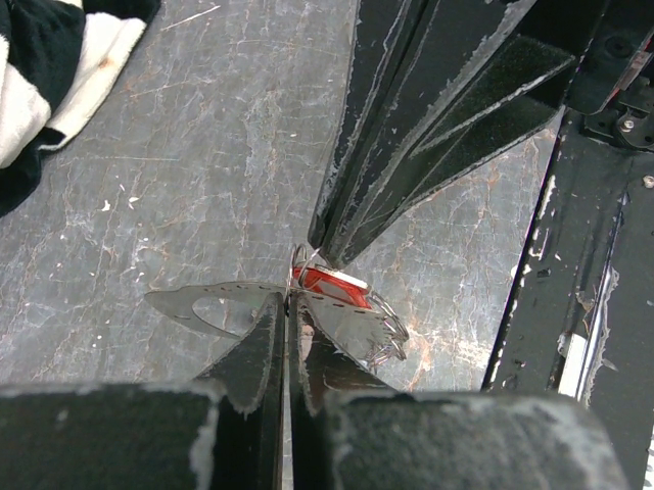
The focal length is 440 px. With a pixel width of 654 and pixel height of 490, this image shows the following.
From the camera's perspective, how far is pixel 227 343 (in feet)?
1.136

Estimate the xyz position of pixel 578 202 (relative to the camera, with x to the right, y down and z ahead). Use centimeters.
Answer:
(21.6, -3.7, 39.7)

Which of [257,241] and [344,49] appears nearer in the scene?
[257,241]

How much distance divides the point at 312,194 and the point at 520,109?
0.271 meters

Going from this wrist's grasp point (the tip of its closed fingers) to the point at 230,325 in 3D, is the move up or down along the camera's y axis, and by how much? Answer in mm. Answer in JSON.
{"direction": "down", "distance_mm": 46}

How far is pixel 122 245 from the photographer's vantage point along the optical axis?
372mm

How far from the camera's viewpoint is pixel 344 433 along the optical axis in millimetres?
33

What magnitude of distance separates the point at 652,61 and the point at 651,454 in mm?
327

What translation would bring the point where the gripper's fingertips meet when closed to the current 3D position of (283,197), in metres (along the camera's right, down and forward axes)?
(-0.026, -0.061, 0.243)

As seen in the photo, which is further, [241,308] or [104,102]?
[104,102]

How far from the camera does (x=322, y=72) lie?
44.0cm

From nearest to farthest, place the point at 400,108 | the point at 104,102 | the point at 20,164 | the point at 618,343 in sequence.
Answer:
1. the point at 400,108
2. the point at 618,343
3. the point at 20,164
4. the point at 104,102

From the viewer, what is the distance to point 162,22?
460 mm

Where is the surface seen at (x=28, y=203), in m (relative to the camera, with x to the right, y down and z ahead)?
(-0.275, -0.038, 0.383)

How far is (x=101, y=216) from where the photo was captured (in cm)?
38.0

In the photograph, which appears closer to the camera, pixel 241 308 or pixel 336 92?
pixel 241 308

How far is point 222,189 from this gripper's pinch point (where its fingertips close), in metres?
0.267

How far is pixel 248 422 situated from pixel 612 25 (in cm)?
11.8

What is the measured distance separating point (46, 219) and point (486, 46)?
1.336 feet

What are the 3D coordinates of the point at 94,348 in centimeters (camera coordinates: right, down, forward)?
(-18.8, 8.4, 34.1)

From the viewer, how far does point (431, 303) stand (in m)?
0.363

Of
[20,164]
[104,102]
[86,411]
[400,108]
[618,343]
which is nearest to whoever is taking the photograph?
[86,411]

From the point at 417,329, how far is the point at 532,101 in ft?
0.816

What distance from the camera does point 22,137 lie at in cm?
36.1

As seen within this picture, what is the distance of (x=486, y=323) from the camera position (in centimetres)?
35.9

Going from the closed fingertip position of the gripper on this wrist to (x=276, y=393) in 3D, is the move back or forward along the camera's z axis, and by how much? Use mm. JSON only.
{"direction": "back", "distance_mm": 73}

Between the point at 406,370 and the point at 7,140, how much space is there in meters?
0.371
